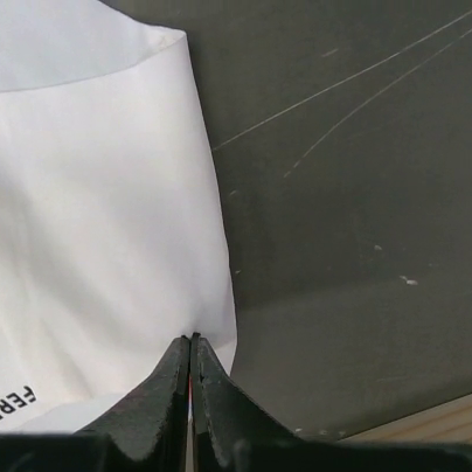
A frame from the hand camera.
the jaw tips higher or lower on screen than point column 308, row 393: higher
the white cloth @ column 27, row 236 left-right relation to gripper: left
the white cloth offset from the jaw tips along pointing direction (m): 0.027
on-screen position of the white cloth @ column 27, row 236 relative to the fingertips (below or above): above
